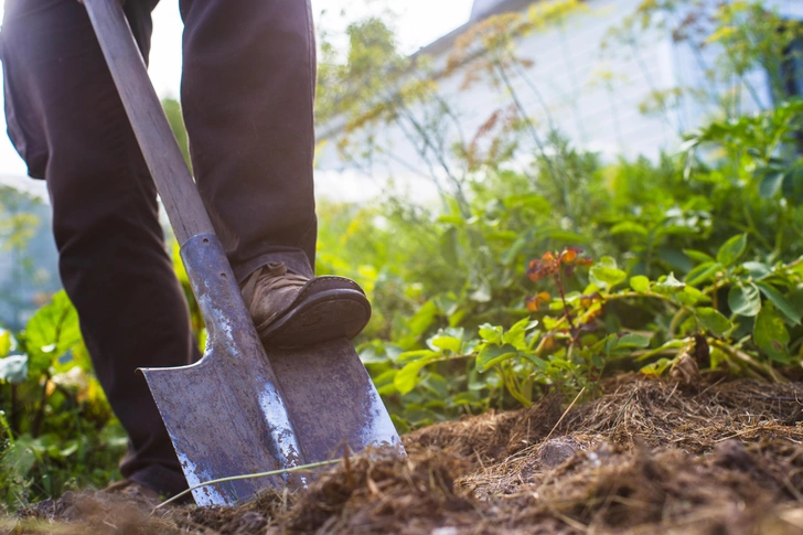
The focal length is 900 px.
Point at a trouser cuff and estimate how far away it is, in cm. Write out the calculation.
Position in the image: (267, 258)
Edges: (232, 268), (309, 261)
Span in the image = √((309 − 232)² + (268 − 261)²) = 77 px
Real span ≈ 8.2 cm
Distance = focal length × real span / span in the image = 900 × 8.2 / 77 = 95.8 cm
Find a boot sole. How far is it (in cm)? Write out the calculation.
Position in the image: (319, 319)
Edges: (260, 338), (370, 303)
Span in the image = √((370 − 260)² + (338 − 303)²) = 115 px
Real span ≈ 11.4 cm
Distance = focal length × real span / span in the image = 900 × 11.4 / 115 = 89.2 cm
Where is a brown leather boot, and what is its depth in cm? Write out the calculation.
Position in the image: (303, 307)
Edges: (243, 298), (370, 316)
Span in the image = √((370 − 243)² + (316 − 298)²) = 128 px
Real span ≈ 12.8 cm
Distance = focal length × real span / span in the image = 900 × 12.8 / 128 = 90.0 cm
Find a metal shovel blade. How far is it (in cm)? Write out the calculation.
Position in the image: (259, 396)
Edges: (182, 257), (336, 456)
Span in the image = √((336 − 182)² + (456 − 257)²) = 252 px
Real span ≈ 24.3 cm
Distance = focal length × real span / span in the image = 900 × 24.3 / 252 = 86.8 cm
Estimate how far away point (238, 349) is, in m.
0.879
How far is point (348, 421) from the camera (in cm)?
88.4
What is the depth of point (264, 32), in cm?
94.6
